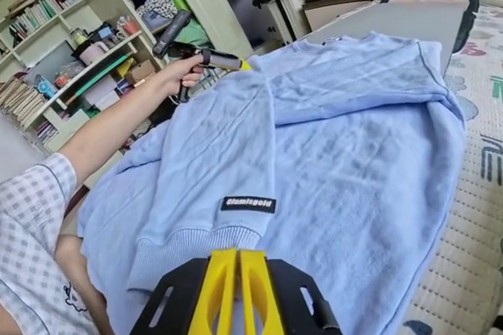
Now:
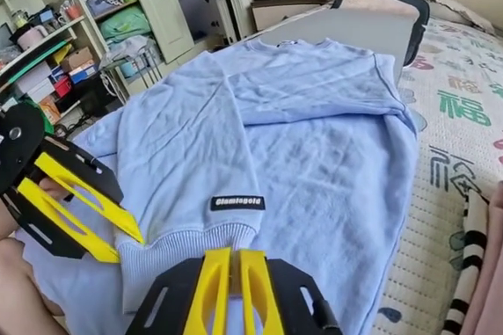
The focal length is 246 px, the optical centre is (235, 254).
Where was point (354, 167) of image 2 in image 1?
[389, 160]
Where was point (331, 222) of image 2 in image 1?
[357, 220]
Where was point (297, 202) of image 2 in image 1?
[323, 199]
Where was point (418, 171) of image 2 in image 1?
[466, 162]
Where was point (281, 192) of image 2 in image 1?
[308, 190]
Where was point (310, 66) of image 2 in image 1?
[353, 60]
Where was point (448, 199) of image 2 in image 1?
[501, 194]
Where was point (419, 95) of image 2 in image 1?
[470, 82]
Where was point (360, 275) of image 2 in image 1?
[384, 280]
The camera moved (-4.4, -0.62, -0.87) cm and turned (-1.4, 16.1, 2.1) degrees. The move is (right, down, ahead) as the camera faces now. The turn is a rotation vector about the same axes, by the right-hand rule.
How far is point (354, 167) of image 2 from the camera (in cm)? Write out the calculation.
In image 1: (389, 160)
Lens distortion: too large to triangulate
Depth ≈ 23.4 cm
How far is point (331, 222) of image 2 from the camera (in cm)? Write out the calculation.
In image 1: (357, 220)
Lens distortion: too large to triangulate
Depth ≈ 21.3 cm
